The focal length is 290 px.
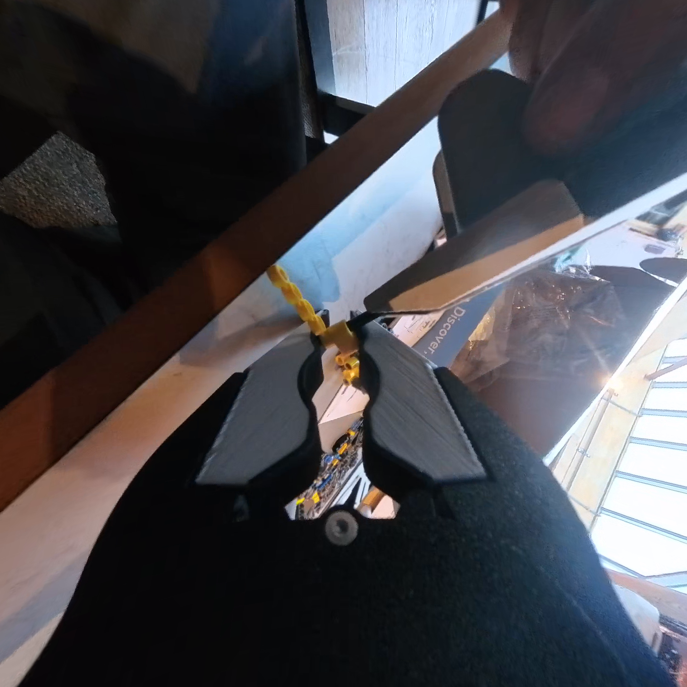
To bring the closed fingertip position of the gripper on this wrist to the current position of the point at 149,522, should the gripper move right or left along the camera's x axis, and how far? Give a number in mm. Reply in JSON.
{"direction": "left", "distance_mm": 37}

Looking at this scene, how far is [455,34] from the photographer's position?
1192mm

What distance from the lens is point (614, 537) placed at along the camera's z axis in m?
4.205

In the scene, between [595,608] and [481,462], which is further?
[481,462]

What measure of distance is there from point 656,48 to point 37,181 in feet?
2.592

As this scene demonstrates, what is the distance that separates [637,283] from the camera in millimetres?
313

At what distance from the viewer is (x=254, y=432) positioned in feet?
0.243

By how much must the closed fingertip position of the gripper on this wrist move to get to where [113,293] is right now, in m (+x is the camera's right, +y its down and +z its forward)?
(-0.186, -0.027, 0.082)

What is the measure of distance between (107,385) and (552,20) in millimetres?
170

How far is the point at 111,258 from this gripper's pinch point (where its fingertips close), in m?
0.233

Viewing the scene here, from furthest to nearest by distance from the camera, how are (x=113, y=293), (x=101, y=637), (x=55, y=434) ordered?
(x=113, y=293), (x=55, y=434), (x=101, y=637)

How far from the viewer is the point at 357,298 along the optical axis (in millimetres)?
180

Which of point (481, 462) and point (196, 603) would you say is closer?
point (196, 603)

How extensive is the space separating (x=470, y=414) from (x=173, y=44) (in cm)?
21.9

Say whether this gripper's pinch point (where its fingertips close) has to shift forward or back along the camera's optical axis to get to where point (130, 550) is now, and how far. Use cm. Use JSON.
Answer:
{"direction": "back", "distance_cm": 10.1}

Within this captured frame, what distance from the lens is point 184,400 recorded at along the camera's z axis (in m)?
0.109

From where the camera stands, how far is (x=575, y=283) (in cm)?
33.0

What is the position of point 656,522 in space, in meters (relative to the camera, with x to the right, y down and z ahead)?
(4.280, 2.447, 3.947)

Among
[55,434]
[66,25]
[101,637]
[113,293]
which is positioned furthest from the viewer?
[113,293]

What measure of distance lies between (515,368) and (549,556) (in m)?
0.414

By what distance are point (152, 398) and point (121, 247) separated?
0.243 m

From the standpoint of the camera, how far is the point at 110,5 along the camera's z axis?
12.5cm

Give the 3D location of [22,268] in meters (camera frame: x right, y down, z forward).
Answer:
(-0.187, -0.044, 0.168)

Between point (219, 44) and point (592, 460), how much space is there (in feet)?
22.381

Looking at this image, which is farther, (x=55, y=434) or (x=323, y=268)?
(x=323, y=268)

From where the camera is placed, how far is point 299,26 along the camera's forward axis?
710 mm

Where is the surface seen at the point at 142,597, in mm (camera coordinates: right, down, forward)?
(-30, 38, 43)
